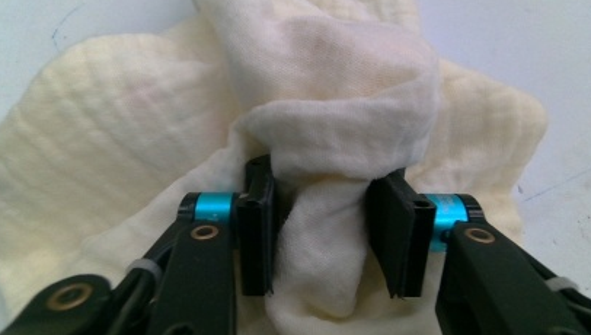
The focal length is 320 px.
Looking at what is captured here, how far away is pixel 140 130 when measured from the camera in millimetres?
94

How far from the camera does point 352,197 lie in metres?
0.087

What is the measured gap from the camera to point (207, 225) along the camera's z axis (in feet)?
0.228

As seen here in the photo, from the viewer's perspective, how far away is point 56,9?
0.157 metres

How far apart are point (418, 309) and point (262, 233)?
0.153 ft

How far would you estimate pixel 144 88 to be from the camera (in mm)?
95

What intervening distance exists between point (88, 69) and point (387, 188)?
0.294 ft

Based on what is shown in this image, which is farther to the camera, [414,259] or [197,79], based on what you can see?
[197,79]

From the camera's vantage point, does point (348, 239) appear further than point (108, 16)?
No

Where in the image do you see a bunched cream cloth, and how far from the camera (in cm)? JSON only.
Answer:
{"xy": [332, 102], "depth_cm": 8.5}

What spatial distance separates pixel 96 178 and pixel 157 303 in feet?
0.194

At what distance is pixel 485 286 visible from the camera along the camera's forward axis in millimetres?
54

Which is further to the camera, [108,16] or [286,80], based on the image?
[108,16]

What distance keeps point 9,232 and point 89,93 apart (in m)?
0.043

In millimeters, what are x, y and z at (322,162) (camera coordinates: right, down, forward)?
(7, -1, 85)

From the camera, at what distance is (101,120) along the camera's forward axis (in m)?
0.090

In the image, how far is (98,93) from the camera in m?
0.089

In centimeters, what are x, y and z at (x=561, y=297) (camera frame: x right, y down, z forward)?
(4.8, 2.4, 5.8)
